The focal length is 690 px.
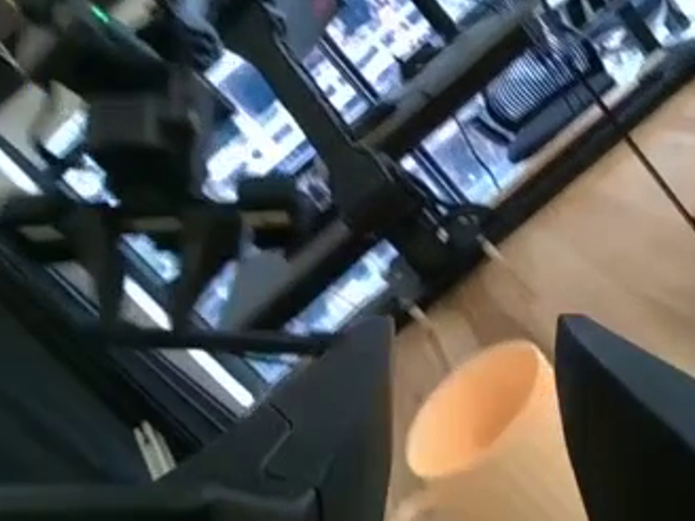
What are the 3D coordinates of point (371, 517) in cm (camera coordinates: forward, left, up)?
(8.4, -0.3, -3.1)

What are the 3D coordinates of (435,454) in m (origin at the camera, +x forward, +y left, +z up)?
(0.349, -0.045, -0.097)

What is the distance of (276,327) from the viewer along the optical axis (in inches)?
45.39

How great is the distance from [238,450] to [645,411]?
4.3cm

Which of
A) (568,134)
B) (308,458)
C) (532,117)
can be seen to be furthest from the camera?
(532,117)

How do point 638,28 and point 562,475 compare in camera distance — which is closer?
point 562,475

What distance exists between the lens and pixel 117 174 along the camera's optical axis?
0.438 meters

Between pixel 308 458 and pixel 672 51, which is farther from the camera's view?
pixel 672 51

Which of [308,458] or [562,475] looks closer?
[308,458]

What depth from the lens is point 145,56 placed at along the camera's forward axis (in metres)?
0.429

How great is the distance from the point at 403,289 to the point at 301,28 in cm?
63.8

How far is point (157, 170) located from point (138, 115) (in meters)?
0.035

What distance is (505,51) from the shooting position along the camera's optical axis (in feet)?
3.662

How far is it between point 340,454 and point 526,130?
9.715 ft

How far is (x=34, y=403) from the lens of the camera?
10.222ft

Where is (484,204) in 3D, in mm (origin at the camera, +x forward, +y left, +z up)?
(807, -163, 67)

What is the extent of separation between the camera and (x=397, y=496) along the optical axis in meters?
0.523

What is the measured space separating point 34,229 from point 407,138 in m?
0.758

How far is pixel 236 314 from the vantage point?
4.047 ft

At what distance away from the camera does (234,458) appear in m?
0.064

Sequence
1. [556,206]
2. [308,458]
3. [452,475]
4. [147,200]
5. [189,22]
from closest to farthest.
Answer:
[308,458] < [452,475] < [147,200] < [189,22] < [556,206]

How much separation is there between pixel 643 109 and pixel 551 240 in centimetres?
21.3

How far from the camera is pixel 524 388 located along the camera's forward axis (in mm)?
349
